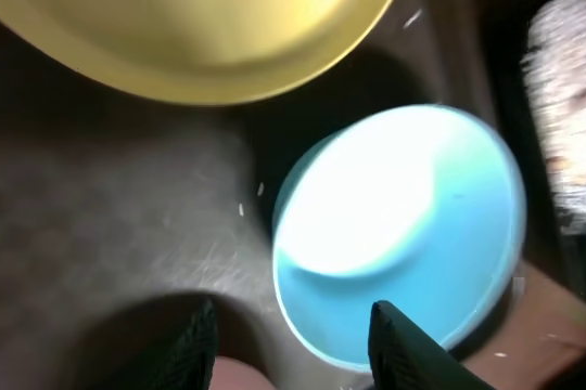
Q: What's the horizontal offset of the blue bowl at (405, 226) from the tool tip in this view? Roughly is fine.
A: Estimate: 0.07 m to the right.
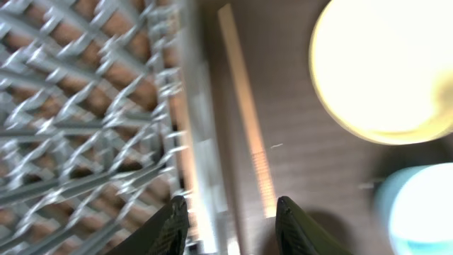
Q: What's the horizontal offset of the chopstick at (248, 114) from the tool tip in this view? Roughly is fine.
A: Estimate: 0.02 m to the right.
